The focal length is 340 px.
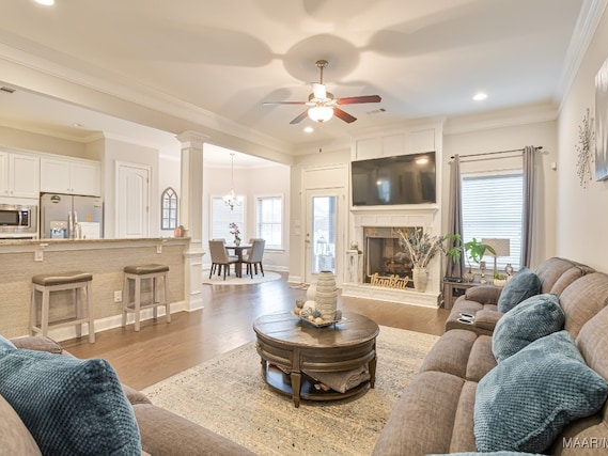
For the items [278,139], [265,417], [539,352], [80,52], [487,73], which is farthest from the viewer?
[278,139]

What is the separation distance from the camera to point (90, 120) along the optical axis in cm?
530

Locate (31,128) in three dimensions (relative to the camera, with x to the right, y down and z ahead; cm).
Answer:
(-461, -168, 553)

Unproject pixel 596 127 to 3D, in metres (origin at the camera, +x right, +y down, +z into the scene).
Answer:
(2.13, -0.73, 2.56)

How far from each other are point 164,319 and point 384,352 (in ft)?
9.24

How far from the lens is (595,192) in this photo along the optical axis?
2.78 metres

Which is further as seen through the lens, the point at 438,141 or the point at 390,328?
the point at 438,141

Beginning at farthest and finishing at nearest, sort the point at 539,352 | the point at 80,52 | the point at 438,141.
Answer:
the point at 438,141 → the point at 80,52 → the point at 539,352

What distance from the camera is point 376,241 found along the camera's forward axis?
631cm

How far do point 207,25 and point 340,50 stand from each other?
1.27 meters

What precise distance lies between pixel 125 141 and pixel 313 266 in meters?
4.48

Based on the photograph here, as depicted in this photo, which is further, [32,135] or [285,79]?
[32,135]

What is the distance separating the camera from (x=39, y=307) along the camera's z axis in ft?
10.9

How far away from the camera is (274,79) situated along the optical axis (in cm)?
396

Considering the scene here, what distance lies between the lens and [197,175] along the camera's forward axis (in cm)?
490

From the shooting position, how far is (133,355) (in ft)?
10.4

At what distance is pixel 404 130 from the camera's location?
571 cm

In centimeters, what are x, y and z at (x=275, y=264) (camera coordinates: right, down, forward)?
(-82, 102, 945)

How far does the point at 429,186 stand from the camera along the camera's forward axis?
545cm

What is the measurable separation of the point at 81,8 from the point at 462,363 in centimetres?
380

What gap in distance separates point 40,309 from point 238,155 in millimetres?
5696

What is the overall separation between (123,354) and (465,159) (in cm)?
532

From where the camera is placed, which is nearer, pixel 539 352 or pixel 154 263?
pixel 539 352
